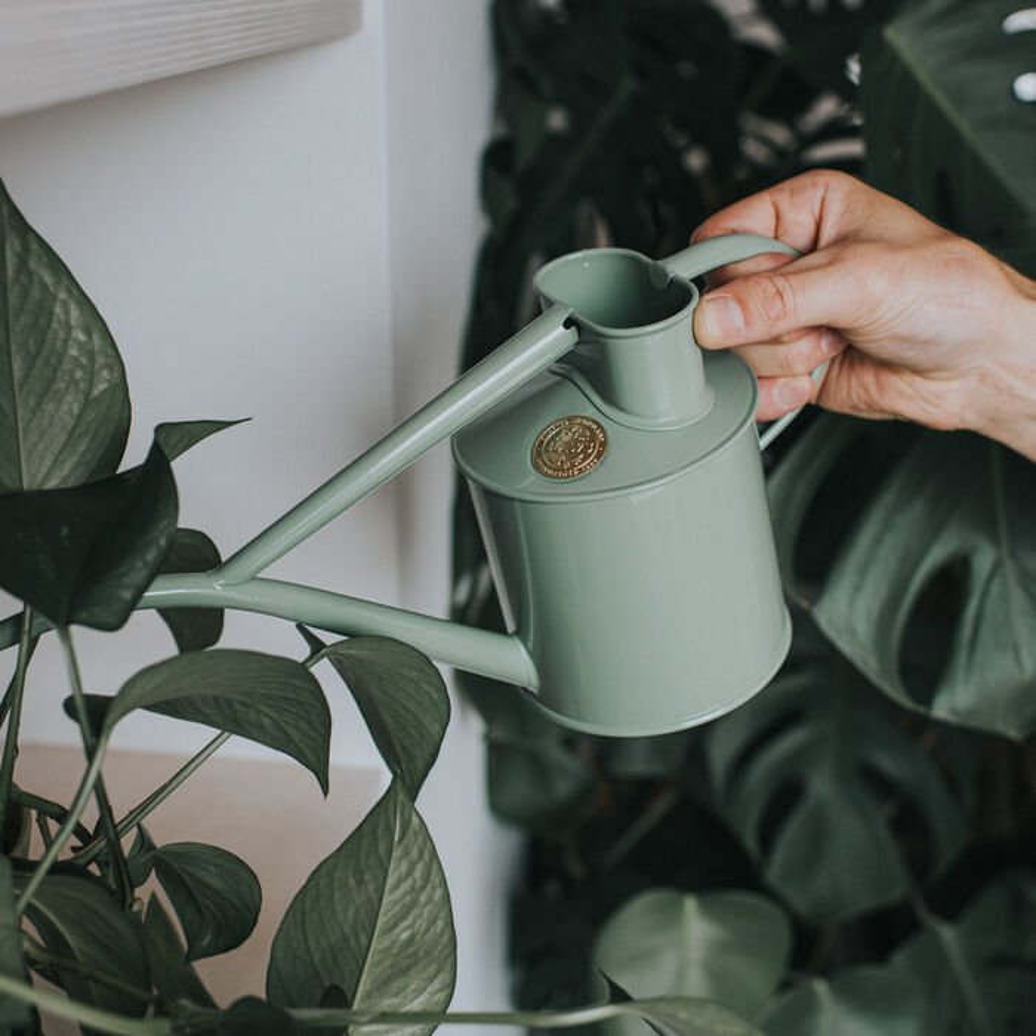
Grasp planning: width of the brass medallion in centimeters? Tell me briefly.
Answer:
Edge to edge, the brass medallion spans 2.6 cm.
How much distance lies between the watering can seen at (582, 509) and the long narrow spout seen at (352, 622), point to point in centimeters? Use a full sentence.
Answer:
The 3D distance between the watering can seen at (582, 509) and the long narrow spout seen at (352, 622) comes to 8.4 cm.
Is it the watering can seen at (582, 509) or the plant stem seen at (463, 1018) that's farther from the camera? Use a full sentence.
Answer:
Comparing how far the watering can seen at (582, 509) and the plant stem seen at (463, 1018) are from the camera, the farther is the watering can.
